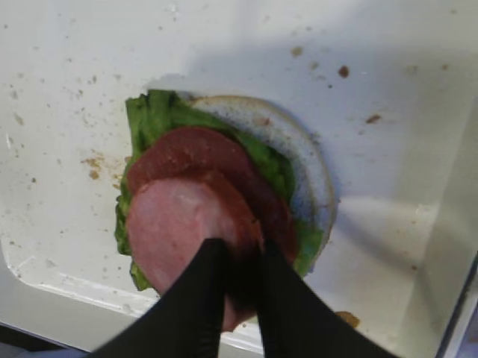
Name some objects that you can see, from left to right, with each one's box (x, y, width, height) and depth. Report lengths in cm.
1. white tray: [0, 0, 478, 358], 13.6 cm
2. green lettuce leaf: [115, 90, 207, 201], 14.9 cm
3. white bread slice: [191, 95, 144, 167], 14.5 cm

